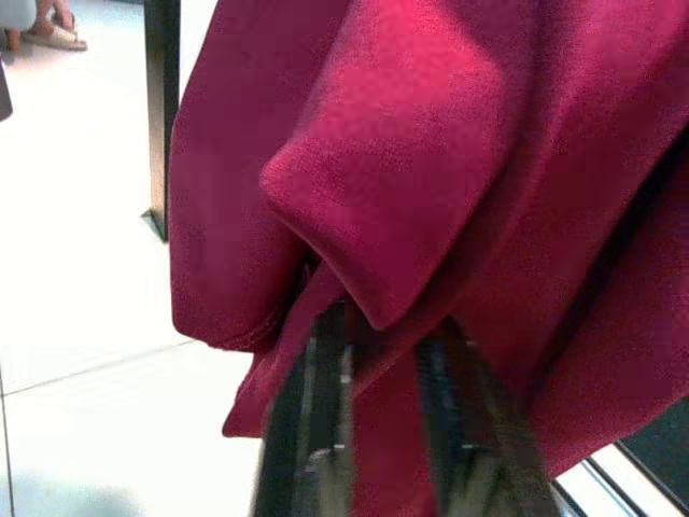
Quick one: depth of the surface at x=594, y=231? approx. 81 mm
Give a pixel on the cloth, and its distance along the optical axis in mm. x=377, y=270, 71 mm
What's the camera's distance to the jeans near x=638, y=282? not in this picture
